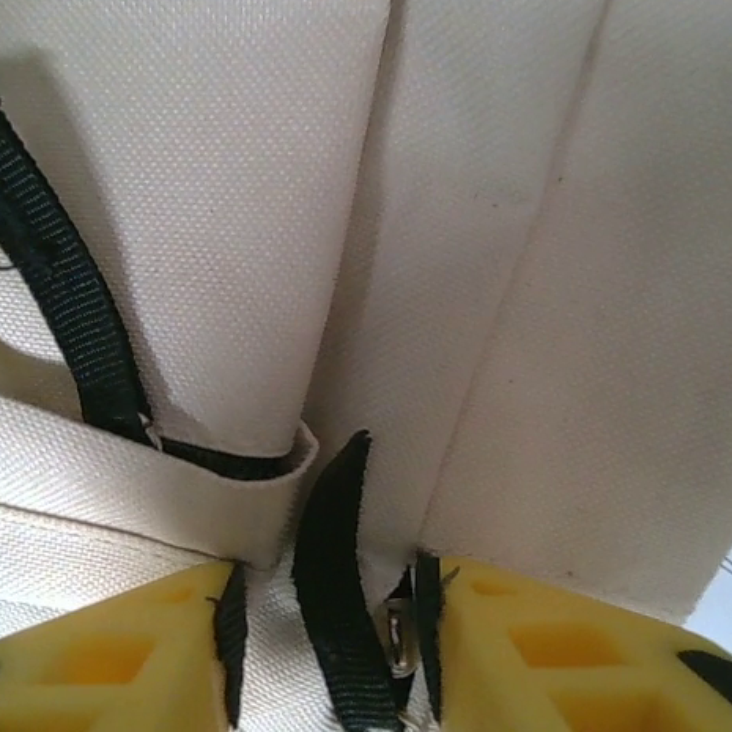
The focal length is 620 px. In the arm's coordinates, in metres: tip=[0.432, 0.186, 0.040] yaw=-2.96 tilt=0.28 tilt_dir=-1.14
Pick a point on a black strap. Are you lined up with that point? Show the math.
Black strap: pixel (336, 575)
Where the gripper would land: (332, 587)
Offset right in the picture ≈ 0.000 m
Offset up in the picture ≈ 0.002 m
Picture right, in the arm's axes = (cos(yaw), sin(yaw)) = (cos(-2.96), sin(-2.96)) = (-0.984, -0.181)
Picture up, in the arm's axes = (-sin(yaw), cos(yaw)) = (0.181, -0.984)
Move = offset right * picture right + offset up * picture up = 0.000 * (-0.984, -0.181) + 0.002 * (0.181, -0.984) = (0.000, -0.002) m
Target = tip + move = (0.432, 0.186) + (0.000, -0.002) = (0.432, 0.184) m
Length of the move = sqrt(0.000^2 + (-0.002)^2) = 0.002 m
Lined up (within 0.02 m)? 0.002 < 0.02, so yes
